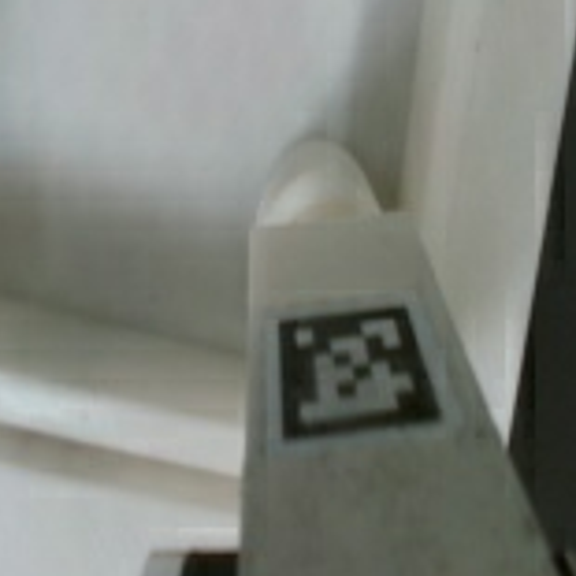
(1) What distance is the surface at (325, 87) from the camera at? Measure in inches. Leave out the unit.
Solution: 5.8
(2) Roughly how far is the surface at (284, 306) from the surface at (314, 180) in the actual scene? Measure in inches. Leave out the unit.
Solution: 1.9
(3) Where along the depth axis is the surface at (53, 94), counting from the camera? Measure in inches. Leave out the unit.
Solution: 5.8
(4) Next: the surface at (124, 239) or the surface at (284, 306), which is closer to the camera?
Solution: surface at (284, 306)
